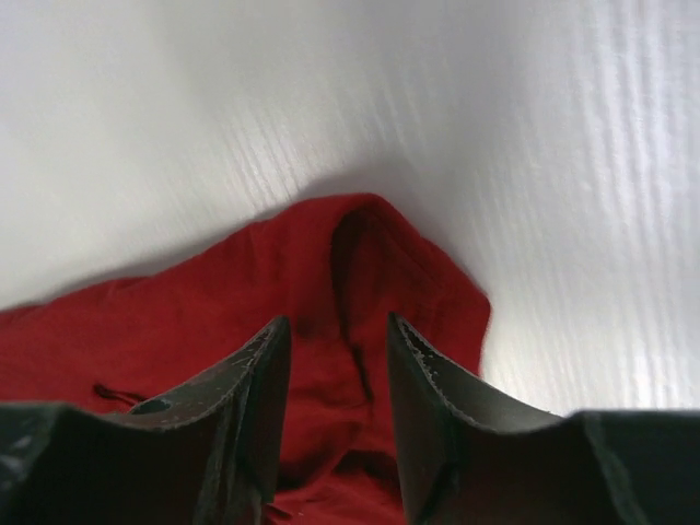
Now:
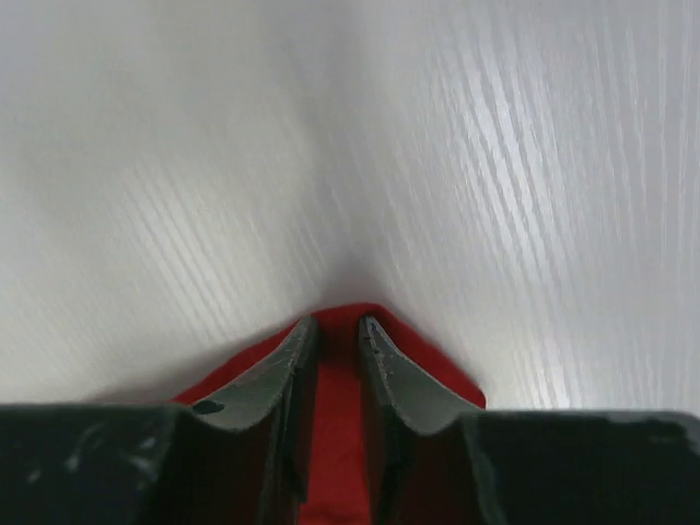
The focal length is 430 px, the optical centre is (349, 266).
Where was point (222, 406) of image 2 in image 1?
on the gripper
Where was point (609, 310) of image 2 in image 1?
[684, 310]
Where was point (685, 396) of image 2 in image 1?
out of view
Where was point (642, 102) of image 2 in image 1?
out of view
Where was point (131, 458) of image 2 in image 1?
on the gripper
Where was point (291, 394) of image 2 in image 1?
on the gripper
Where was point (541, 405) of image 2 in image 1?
[592, 399]
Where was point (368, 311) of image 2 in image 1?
moved
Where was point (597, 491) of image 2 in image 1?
on the gripper
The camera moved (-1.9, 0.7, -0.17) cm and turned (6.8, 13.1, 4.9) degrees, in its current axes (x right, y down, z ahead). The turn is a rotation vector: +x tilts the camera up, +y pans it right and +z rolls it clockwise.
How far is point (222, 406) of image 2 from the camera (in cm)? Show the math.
Match in image 1: it moves with the camera, so can't triangulate
Depth ≈ 7.3 cm
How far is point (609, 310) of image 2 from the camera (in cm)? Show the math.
Match in image 1: (684, 310)
Lens distortion: small
With the camera's turn undone = (684, 310) rotated by (-6.8, -13.1, -4.9) degrees = (555, 331)
Disparity in x = 555 - 609 = -54 px
Pixels from centre = 555 - 349 = 206 px
Depth = (focal length · move right - pixels from centre · move ahead) / disparity = (430 · (-1.9) - 206 · (-0.17)) / (-54) = (-817 - (-35.02)) / (-54) = -781.98 / (-54) = 14.5 cm
